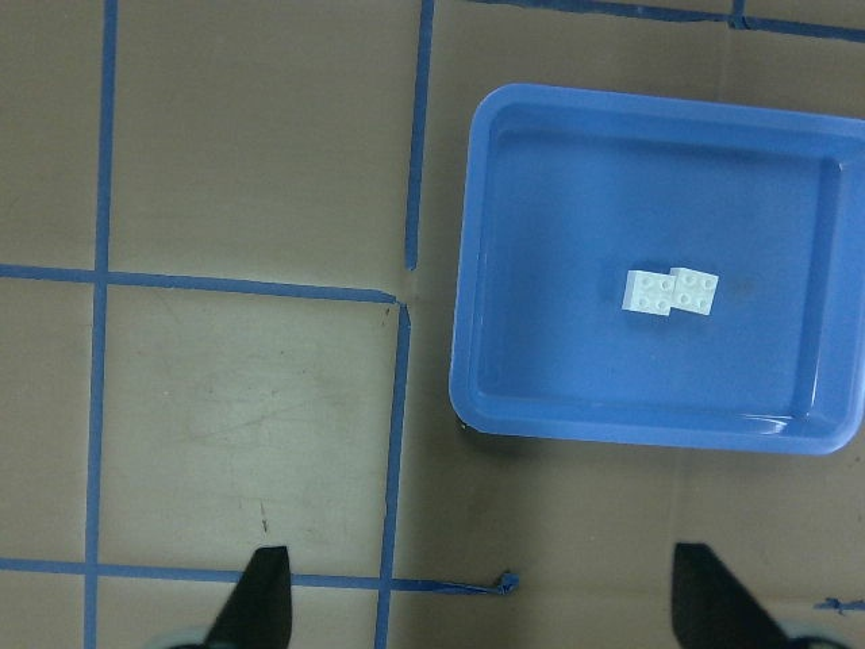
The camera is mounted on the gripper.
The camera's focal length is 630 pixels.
Input: how far should the hand go to the side and up or down to be in front of the white block located at (646, 290)
Report lengths in mm. Roughly is fine. Don't use digits.
Output: right: one hundred fifty-one millimetres, then up: forty-eight millimetres
Input: Report the distance the white block located at (646, 290) lies ahead of the fingertips along the gripper's heading. Report lengths in mm. Roughly is fine. Don't use digits.
Output: three hundred forty-three millimetres
